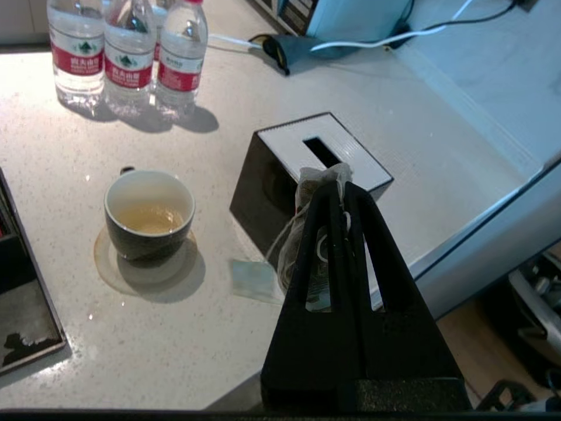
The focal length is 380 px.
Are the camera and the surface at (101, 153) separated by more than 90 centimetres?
No

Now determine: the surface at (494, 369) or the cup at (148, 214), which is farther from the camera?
The surface at (494, 369)

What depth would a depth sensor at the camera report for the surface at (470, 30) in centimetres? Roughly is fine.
87 centimetres

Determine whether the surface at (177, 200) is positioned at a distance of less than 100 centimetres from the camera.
Yes

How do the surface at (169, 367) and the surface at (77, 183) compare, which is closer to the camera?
The surface at (169, 367)

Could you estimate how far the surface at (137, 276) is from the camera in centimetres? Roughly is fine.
47 centimetres

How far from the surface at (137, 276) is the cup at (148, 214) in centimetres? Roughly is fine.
7 centimetres

